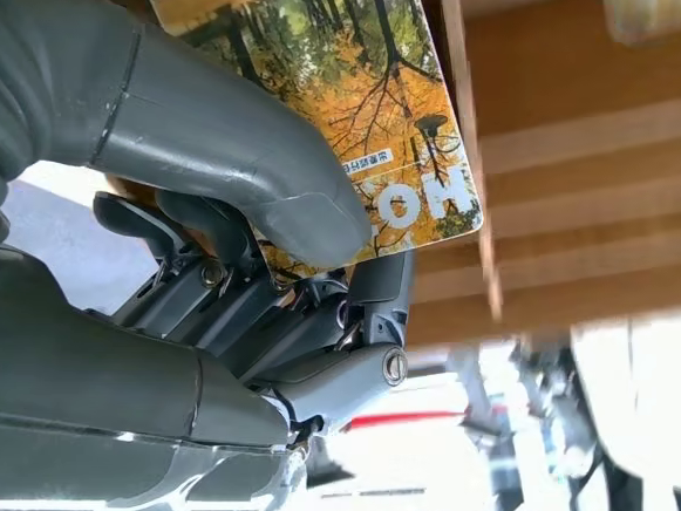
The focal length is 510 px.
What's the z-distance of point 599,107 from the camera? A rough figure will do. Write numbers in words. Sixteen centimetres
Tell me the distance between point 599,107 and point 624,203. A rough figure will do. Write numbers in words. Four centimetres
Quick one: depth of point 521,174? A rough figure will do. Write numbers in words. Seventeen centimetres
